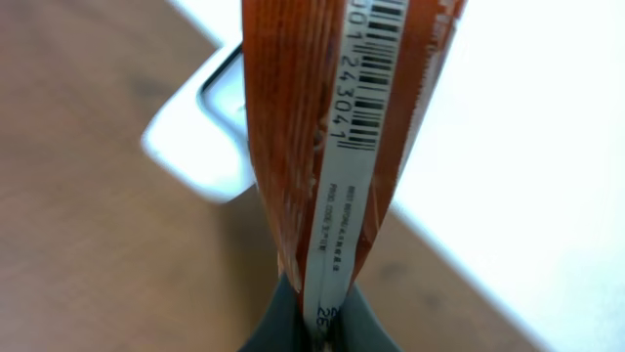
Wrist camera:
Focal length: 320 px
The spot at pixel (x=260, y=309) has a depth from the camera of 11.4 in.
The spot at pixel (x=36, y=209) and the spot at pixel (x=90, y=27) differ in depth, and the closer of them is the spot at pixel (x=36, y=209).
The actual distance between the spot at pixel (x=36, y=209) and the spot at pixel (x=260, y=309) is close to 7.5 in.
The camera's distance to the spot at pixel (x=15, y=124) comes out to 8.8 in.
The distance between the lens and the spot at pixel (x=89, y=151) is 9.7 in.
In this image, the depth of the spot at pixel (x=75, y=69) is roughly 10.0 in.
